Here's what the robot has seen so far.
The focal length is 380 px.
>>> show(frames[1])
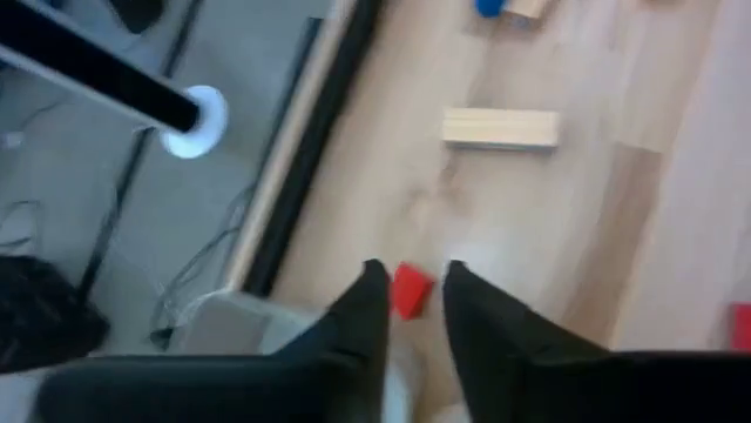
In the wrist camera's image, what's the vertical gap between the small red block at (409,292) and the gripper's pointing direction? Offset is 8.1 centimetres down.
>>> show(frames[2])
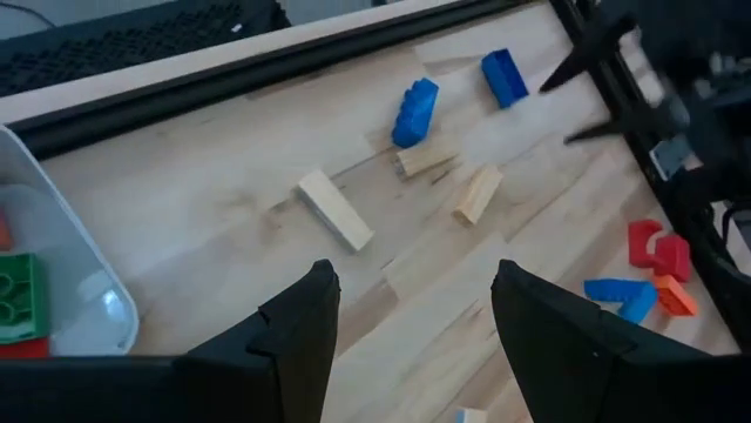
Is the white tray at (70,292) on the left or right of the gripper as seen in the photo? Left, no doubt.
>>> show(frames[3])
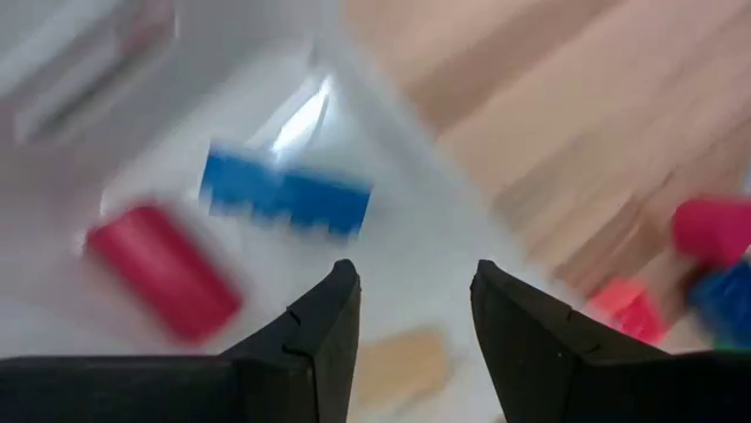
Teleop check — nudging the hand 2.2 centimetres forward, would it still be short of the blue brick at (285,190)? Yep
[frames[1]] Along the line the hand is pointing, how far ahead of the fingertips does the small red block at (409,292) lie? 12.7 centimetres forward.
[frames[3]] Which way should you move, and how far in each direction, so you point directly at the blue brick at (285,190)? Move 4.7 centimetres to the left and 1.3 centimetres up to align with the blue brick at (285,190).
